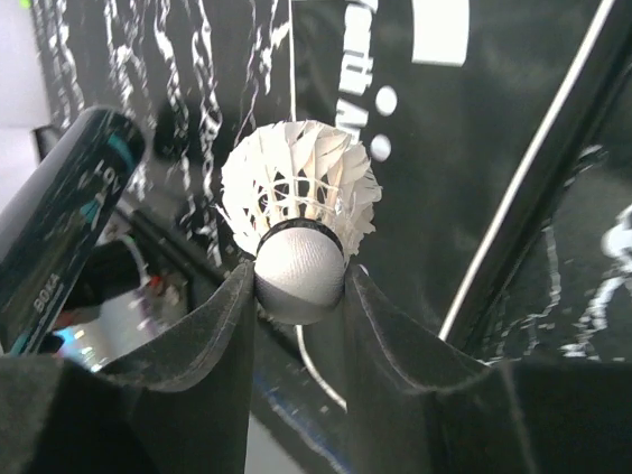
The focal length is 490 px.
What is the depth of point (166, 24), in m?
0.375
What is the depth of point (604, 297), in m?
0.199
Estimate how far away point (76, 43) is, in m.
0.517
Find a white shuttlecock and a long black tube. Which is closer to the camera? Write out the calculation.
White shuttlecock: pixel (300, 187), depth ≈ 15.6 cm
Long black tube: pixel (39, 239), depth ≈ 31.0 cm
Compare the depths: 15.6 < 31.0
Answer: white shuttlecock
